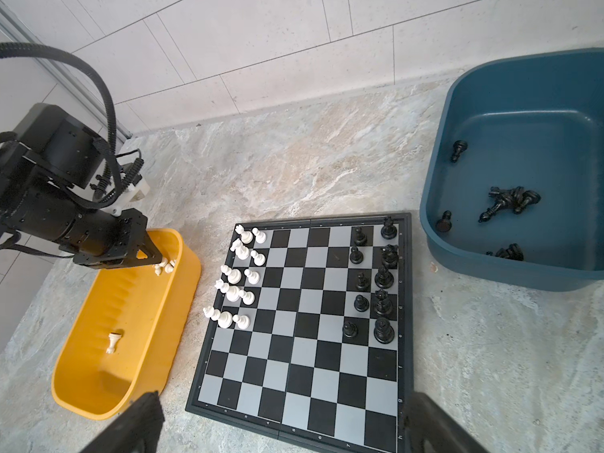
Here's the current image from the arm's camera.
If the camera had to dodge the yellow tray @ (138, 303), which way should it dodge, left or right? Right.
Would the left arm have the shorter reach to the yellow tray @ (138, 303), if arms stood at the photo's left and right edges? Yes.
